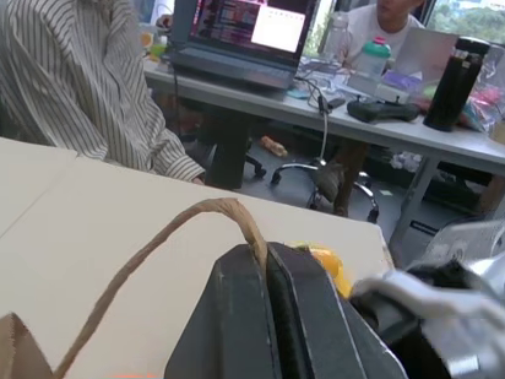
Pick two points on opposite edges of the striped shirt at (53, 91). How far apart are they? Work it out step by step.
Actual size ~ 30.3 cm
Opposite edges: (2, 114), (141, 54)
Apparent size = sqrt((141 - 2)**2 + (114 - 54)**2) = 151 px
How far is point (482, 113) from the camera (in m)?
1.125
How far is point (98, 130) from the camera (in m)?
0.910
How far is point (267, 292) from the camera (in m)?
0.079
